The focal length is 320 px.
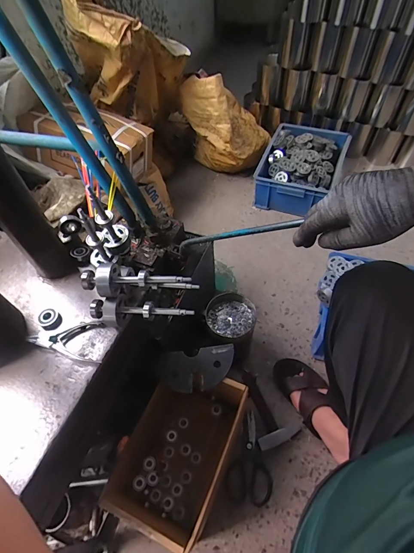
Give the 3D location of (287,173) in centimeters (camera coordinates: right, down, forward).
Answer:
(31.4, -40.1, 123.9)

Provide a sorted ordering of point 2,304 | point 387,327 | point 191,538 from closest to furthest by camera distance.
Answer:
point 387,327 → point 2,304 → point 191,538

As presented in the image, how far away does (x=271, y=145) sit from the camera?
52.54 inches

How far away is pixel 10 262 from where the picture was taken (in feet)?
2.025

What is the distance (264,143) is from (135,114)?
1.858 ft

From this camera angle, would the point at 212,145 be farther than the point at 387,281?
Yes

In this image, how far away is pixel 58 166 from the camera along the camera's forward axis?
1.078 metres

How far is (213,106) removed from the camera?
114.9 centimetres

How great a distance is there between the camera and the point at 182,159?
4.896ft

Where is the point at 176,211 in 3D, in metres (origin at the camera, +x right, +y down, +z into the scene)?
(-0.125, -0.267, 1.303)

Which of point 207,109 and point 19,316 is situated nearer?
point 19,316

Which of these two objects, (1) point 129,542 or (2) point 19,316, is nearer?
(2) point 19,316

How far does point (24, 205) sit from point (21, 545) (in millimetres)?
426

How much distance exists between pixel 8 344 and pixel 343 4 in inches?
60.03

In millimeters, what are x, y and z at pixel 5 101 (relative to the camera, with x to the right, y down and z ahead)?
(-593, -516, 932)

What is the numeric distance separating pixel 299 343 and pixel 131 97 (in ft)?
3.369

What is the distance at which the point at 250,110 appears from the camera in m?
1.513

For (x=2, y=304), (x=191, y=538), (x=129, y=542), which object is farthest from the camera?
(x=129, y=542)

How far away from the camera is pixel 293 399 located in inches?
33.47

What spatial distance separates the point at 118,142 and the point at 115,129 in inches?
3.29

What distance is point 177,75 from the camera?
1129 millimetres

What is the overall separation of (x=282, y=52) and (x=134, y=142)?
839 mm

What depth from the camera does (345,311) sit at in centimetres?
49.0
